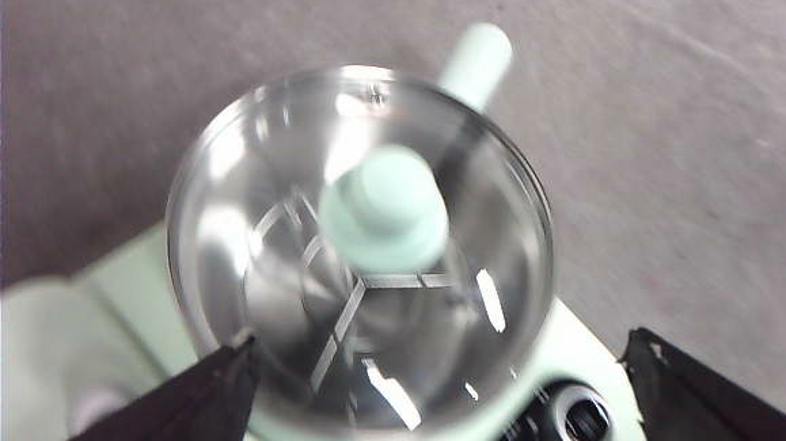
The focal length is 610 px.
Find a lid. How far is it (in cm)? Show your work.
Pixel: (239, 239)
Edges: (283, 81), (443, 425)
Span in the image = sqrt((443 - 283)^2 + (425 - 81)^2) = 379 px
Actual span: about 15.6 cm
Depth = focal length * actual span / span in the image = 610 * 15.6 / 379 = 25.1 cm
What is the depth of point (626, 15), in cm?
56.9
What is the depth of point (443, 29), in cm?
50.3
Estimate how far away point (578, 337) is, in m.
0.349
